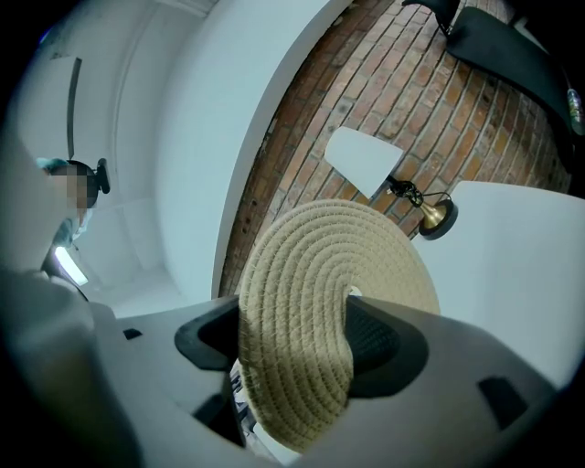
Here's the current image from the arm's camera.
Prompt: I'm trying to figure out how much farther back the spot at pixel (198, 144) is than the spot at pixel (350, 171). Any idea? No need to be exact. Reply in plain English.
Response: Just about 253 mm.

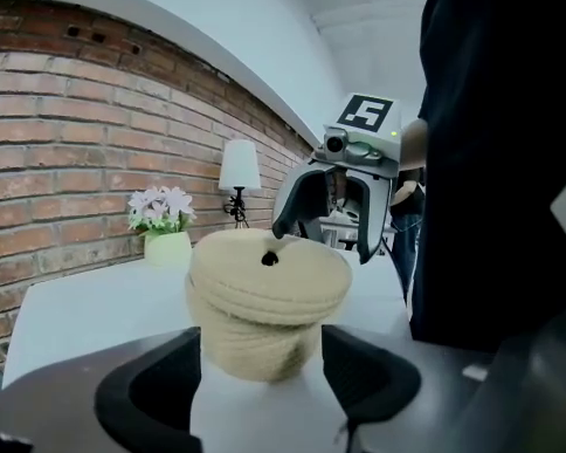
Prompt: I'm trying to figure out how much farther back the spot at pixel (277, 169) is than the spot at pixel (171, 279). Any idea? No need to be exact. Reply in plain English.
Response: Just about 782 mm.

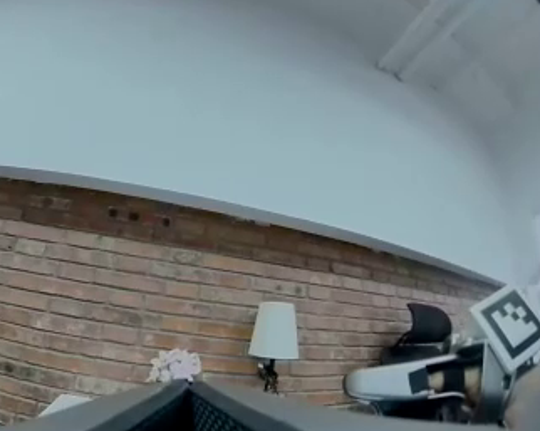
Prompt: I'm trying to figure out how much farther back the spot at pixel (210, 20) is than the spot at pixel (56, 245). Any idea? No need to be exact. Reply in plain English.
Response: Just about 589 mm.

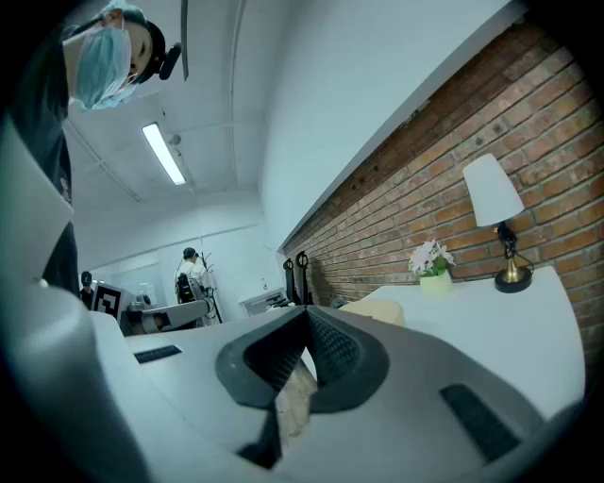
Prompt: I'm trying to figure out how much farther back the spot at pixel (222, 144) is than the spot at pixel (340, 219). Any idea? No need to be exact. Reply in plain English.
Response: Just about 912 mm.

